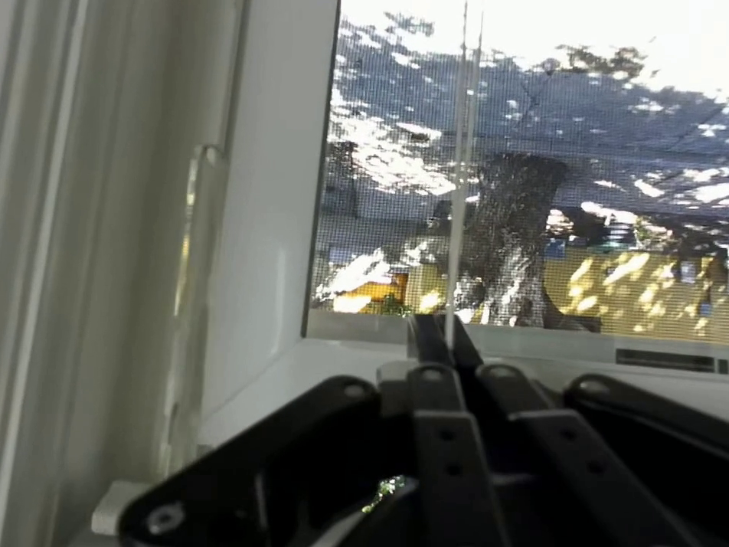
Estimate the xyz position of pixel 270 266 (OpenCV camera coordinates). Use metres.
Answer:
(-0.033, -0.002, 0.196)

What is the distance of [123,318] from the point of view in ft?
0.603

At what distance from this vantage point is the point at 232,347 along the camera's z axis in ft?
0.625

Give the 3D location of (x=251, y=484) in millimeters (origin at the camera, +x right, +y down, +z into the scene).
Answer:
(-19, 35, 91)

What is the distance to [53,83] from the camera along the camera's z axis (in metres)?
0.167

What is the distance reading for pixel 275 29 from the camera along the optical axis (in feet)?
0.694

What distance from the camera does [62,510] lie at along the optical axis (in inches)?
6.73

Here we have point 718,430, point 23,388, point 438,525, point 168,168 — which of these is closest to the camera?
point 438,525

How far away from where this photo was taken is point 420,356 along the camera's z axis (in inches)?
5.63

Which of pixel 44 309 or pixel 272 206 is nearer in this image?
pixel 44 309

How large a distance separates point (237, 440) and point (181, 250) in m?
0.100

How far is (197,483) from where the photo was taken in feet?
0.298

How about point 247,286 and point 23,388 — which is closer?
point 23,388

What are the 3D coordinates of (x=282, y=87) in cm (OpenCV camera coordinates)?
(-3.1, -6.9, 20.8)

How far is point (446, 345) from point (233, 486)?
0.233 ft

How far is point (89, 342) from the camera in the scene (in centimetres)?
17.6

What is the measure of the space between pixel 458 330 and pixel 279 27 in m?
0.135

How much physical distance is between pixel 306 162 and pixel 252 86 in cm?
3.5

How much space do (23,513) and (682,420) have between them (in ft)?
0.573

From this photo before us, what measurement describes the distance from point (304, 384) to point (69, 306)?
0.253 ft

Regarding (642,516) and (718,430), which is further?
(718,430)

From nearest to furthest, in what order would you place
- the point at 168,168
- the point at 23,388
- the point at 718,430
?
1. the point at 718,430
2. the point at 23,388
3. the point at 168,168

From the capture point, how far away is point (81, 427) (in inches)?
6.88
